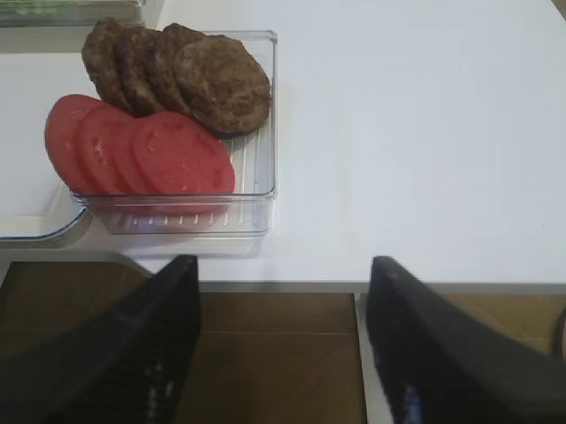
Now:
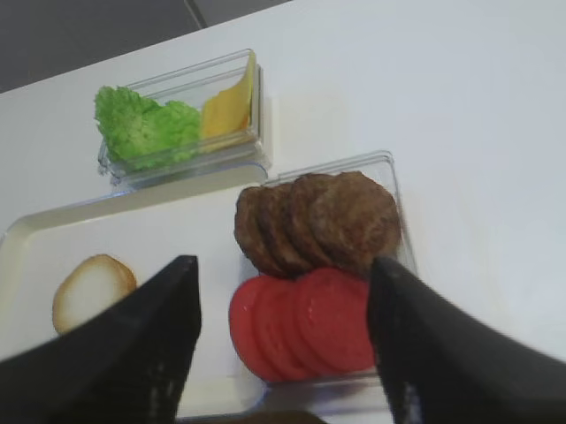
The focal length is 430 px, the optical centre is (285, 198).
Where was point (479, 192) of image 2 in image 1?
[350, 97]
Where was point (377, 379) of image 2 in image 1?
[209, 233]
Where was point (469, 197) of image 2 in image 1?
[339, 99]
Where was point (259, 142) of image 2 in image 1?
[140, 4]
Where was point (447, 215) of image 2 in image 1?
[316, 110]
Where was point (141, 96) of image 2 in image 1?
out of view
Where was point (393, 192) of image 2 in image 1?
[269, 76]
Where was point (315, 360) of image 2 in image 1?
[142, 185]
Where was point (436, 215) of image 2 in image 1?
[306, 108]
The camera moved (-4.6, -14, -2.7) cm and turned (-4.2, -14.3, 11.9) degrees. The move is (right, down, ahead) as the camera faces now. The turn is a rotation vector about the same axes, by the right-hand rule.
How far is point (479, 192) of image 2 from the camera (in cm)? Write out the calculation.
Match in image 1: (350, 97)
Lens distortion: small
Without the rotation = (350, 97) rotated by (4.2, 14.3, -11.9) degrees = (440, 31)
Parallax in y = 31 - 192 = -161 px
Pixels from centre = 31 - 198 = -167 px
Depth = (focal length * move down - pixels from centre * move ahead) / parallax = (430 * (-14) - (-167) * (-2.7)) / (-161) = (-6020 - 450.9) / (-161) = -6470.9 / (-161) = 40.2 cm
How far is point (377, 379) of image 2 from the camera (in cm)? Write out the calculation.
Match in image 1: (209, 233)
Lens distortion: small
Without the rotation = (209, 233) rotated by (4.2, 14.3, -11.9) degrees = (322, 205)
Parallax in y = 205 - 379 = -174 px
Pixels from centre = 205 - 198 = 7 px
Depth = (focal length * move down - pixels from centre * move ahead) / parallax = (430 * (-14) - 7 * (-2.7)) / (-174) = (-6020 - (-18.9)) / (-174) = -6001.1 / (-174) = 34.5 cm
